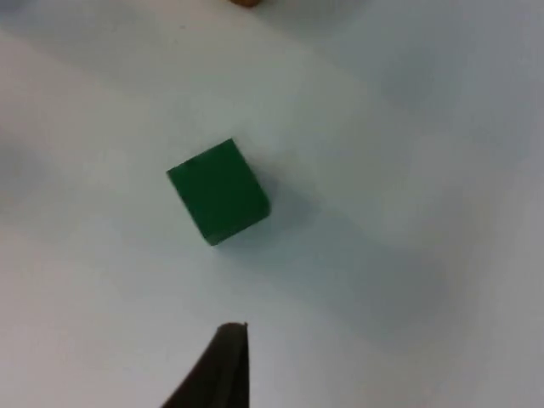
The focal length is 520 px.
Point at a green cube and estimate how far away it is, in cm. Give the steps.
Position in the image: (218, 187)
Edge pixels: (188, 210), (253, 173)
Span in the image = sqrt((253 - 188)^2 + (210 - 173)^2) = 75 px
Physical span ≈ 4.8 cm
Depth = focal length * physical span / span in the image = 520 * 4.8 / 75 = 33.3 cm
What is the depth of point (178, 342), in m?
0.360
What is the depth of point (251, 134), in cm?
38.8
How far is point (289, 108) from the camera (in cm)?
39.3
